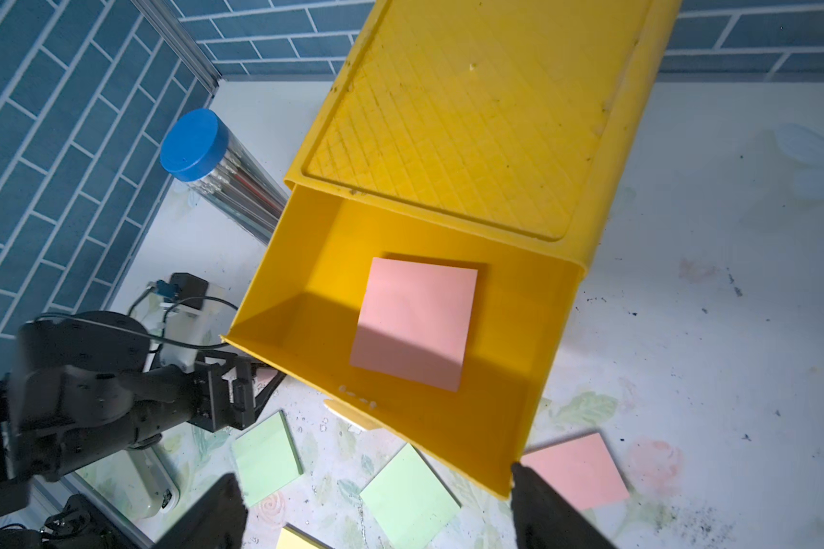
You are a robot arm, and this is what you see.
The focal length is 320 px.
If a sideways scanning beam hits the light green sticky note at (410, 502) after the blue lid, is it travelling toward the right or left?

Right

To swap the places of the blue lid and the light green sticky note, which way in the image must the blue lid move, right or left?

Right

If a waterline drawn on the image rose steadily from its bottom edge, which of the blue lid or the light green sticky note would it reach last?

The blue lid

